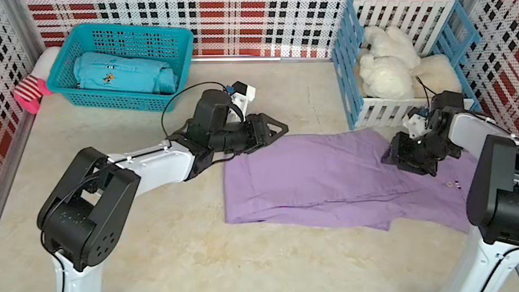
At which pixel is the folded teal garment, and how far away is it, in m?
(93, 71), 1.100 m
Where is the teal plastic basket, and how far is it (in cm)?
(131, 68), 109.7 cm
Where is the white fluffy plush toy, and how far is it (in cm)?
(390, 58), 101.8 cm
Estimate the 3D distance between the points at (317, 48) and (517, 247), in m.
0.808
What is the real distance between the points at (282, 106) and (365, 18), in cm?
33.4
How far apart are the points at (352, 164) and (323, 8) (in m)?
0.446
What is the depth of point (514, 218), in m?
0.531
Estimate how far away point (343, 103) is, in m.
1.126
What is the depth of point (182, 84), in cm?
107.9
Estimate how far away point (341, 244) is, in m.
0.885
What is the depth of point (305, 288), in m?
0.843
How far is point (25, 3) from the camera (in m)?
1.132
